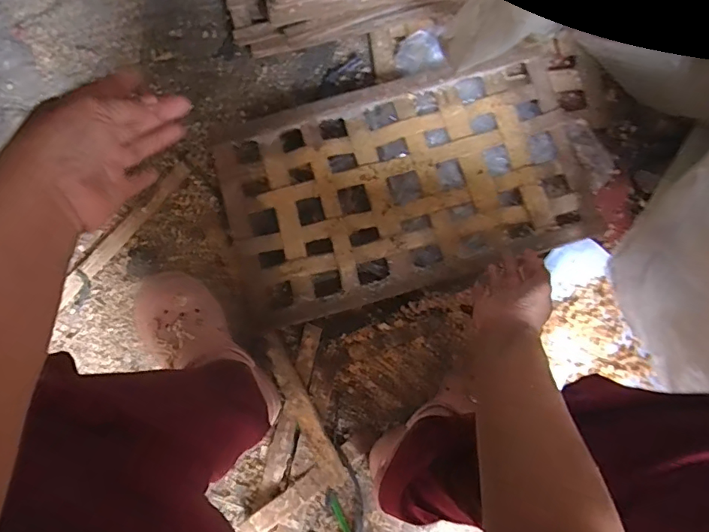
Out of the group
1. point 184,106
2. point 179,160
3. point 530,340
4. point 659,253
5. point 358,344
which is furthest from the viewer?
point 179,160

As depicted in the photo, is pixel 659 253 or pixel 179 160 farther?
pixel 179 160

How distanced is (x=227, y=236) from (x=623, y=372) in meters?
0.630

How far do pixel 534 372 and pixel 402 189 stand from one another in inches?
15.76

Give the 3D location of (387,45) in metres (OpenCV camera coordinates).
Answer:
(0.057, -0.378, 0.832)

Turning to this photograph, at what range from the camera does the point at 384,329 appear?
72.9 centimetres

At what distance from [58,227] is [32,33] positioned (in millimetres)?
824

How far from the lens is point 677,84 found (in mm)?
652

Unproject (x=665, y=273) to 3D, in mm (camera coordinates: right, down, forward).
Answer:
(370, 8, 577)

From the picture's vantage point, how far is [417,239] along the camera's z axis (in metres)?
0.735

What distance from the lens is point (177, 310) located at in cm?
65.2

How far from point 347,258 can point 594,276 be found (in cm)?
37.8

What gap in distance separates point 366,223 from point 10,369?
0.547 metres

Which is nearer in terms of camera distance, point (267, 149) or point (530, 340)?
point (530, 340)

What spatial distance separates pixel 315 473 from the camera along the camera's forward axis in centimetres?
68.4

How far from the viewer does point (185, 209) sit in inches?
30.58

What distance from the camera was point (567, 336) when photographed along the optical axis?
732 millimetres

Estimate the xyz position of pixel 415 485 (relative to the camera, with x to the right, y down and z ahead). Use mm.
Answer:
(70, 252, 555)

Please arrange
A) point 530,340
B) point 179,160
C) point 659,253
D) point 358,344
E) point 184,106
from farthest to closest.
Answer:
point 179,160 → point 358,344 → point 659,253 → point 530,340 → point 184,106

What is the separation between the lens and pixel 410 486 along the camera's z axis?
1.830ft

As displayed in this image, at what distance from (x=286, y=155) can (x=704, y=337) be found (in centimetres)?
60.4

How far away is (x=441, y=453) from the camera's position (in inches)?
21.86

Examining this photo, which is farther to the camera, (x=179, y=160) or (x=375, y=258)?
(x=179, y=160)
